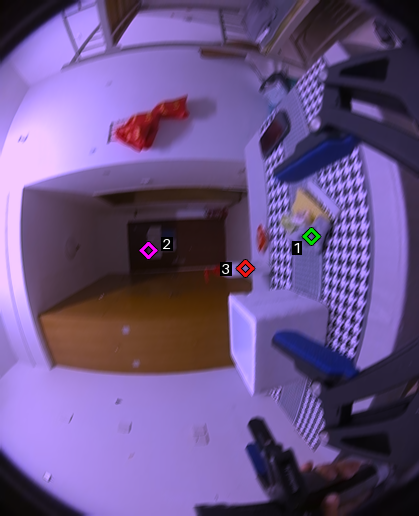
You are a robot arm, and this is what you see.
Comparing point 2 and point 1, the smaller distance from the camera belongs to point 1.
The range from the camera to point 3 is 57.6 cm.
